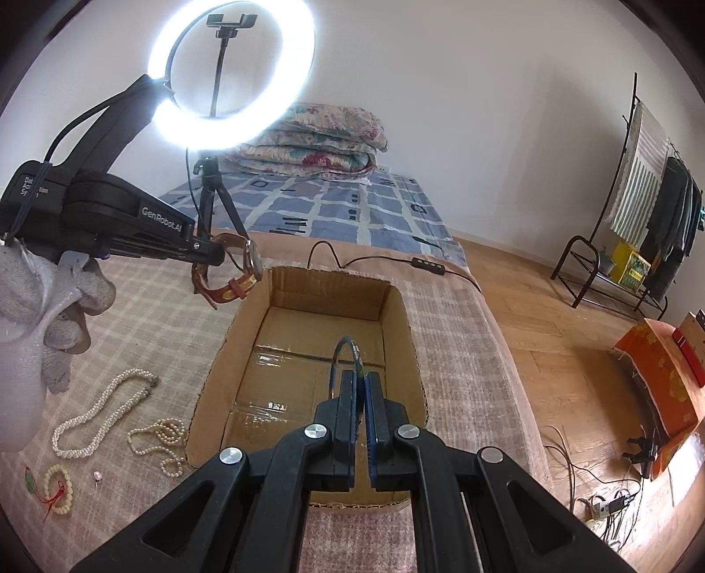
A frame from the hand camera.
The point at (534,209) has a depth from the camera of 1424 millimetres.
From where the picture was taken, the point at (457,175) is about 1381 millimetres away.
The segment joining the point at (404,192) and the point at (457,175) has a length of 566 millimetres.
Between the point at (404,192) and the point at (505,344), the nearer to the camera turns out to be the point at (505,344).
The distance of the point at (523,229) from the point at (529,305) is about 691 millimetres.
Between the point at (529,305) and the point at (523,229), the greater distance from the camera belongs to the point at (523,229).
